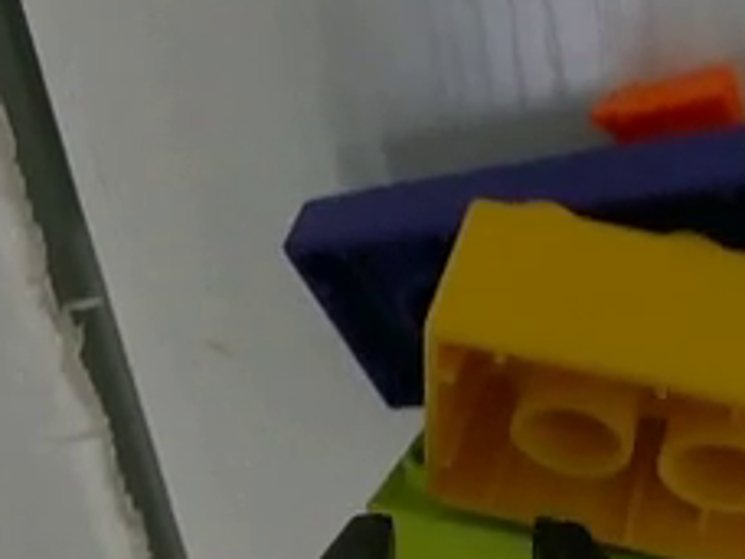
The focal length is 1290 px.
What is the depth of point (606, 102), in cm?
15.5
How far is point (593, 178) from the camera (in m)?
0.143
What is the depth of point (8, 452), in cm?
21.5
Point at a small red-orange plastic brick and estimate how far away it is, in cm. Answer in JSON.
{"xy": [651, 109], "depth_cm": 15.0}
